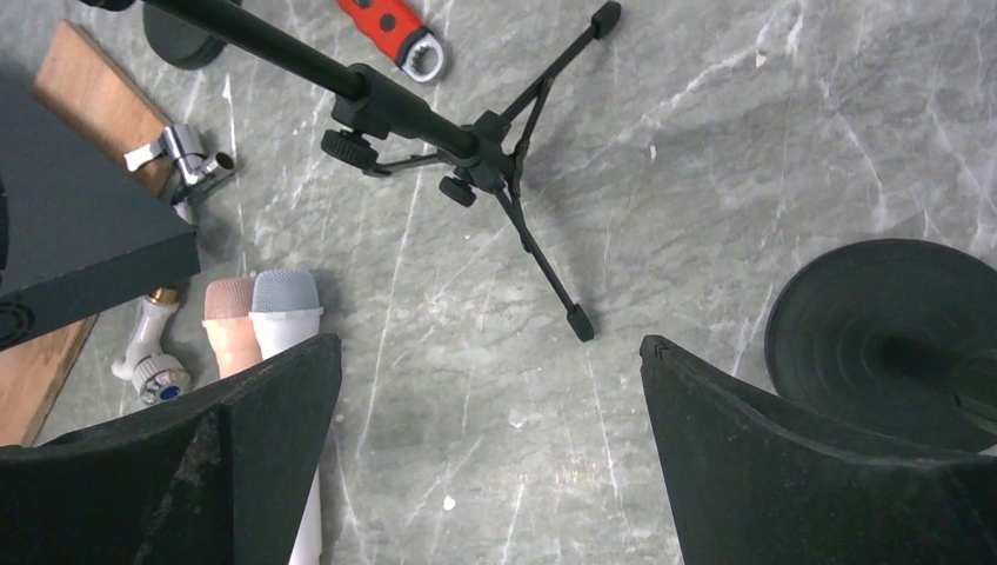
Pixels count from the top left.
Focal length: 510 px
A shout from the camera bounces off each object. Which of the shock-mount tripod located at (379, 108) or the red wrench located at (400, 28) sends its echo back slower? the red wrench
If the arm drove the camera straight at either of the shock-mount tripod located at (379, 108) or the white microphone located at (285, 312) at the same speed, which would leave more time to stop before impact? the white microphone
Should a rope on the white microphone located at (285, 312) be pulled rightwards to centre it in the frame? yes
